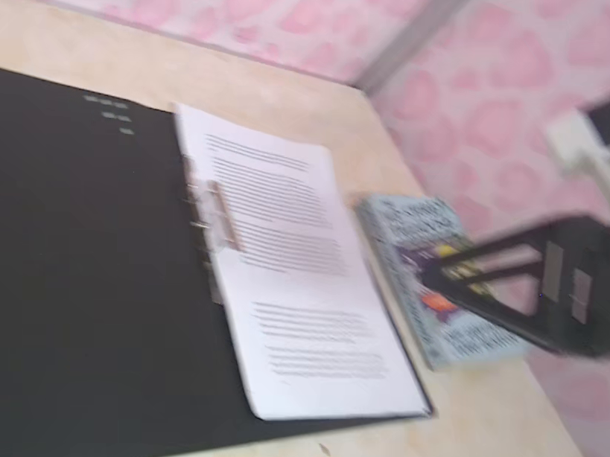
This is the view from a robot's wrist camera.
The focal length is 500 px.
Input: How far does the surface at (535, 46) lie from the point of view of this shot? I need it in m. Reply in plain English.
Output: Somewhere near 0.776 meters.
Input: From the camera, how far is the surface at (448, 408)? I need it in m. Reply in plain English.
Output: The surface at (448, 408) sits about 0.535 meters away.
Input: So how far away from us is the surface at (195, 187) in this picture? I need it in m. Reply in plain English.
Output: Somewhere near 0.446 meters.
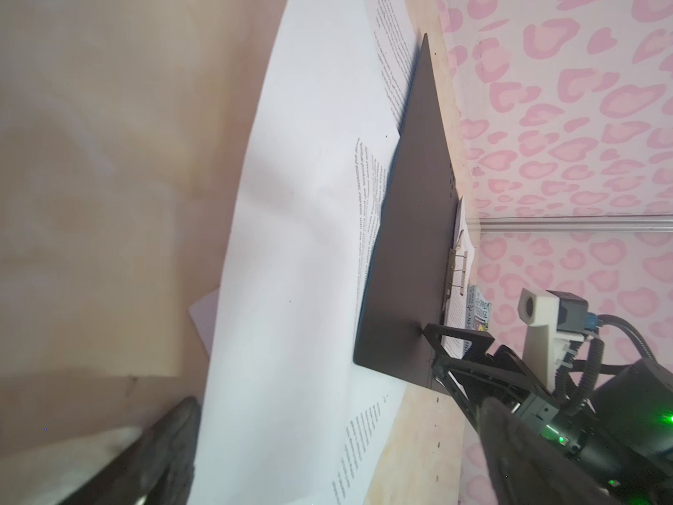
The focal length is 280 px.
Input: How far does the surface at (651, 423) lie from the point of view of this shot? I need it in m. Reply in plain English.
Output: Somewhere near 0.231 meters.
Input: From the camera, how far is the surface at (199, 472)? I need it in m. Reply in plain English.
Output: The surface at (199, 472) sits about 0.101 meters away.
Input: So how far away from us is the surface at (406, 25) in this picture? I need it in m. Reply in plain English.
Output: Somewhere near 0.258 meters.
